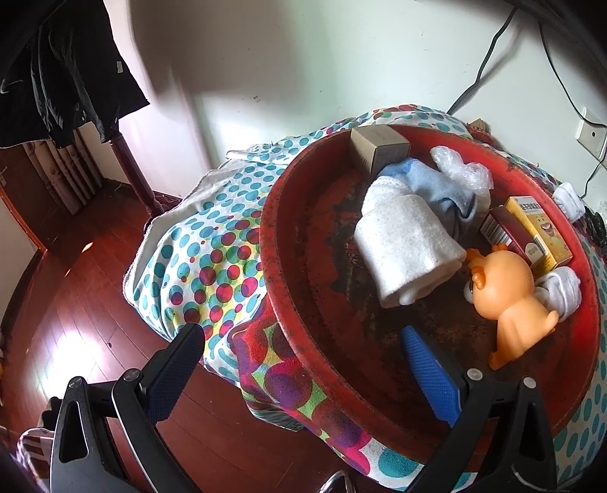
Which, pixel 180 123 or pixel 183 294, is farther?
pixel 180 123

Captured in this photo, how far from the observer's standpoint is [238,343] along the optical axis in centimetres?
13.8

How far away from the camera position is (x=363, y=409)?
0.074 m

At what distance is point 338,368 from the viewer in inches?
4.60

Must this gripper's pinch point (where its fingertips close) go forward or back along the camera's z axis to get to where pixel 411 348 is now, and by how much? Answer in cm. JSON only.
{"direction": "back", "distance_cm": 3.5}

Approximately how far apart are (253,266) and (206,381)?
58.1cm

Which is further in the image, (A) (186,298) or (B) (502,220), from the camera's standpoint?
(A) (186,298)

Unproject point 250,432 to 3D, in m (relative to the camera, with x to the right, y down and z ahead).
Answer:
(-0.155, 0.521, 0.541)

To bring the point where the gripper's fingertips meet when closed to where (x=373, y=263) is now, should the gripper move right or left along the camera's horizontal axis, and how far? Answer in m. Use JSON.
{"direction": "right", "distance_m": 0.040}

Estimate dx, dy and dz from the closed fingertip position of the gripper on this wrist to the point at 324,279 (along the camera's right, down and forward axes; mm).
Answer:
(15, -20, 24)

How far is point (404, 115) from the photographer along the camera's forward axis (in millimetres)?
287

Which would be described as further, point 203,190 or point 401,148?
point 203,190

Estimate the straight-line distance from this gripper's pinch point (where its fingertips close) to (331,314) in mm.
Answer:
20

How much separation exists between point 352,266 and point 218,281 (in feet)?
0.678

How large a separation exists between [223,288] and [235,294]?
22mm

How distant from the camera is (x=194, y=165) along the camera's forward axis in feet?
2.658

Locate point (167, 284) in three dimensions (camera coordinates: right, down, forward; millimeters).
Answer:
(-198, 40, 302)

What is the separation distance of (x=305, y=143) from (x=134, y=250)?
1.063 m

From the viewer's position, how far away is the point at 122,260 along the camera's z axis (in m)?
0.974

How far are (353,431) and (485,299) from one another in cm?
10.7

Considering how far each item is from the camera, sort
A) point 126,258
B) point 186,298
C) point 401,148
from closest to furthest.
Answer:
point 401,148 < point 186,298 < point 126,258

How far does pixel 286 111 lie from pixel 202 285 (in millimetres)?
445

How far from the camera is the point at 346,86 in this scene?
37.9 centimetres

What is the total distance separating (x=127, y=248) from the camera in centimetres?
102.1

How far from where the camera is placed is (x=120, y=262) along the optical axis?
3.182 feet

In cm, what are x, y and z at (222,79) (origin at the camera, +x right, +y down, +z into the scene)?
(-21.4, -47.7, 46.6)

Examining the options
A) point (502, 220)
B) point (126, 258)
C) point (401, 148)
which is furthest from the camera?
point (126, 258)
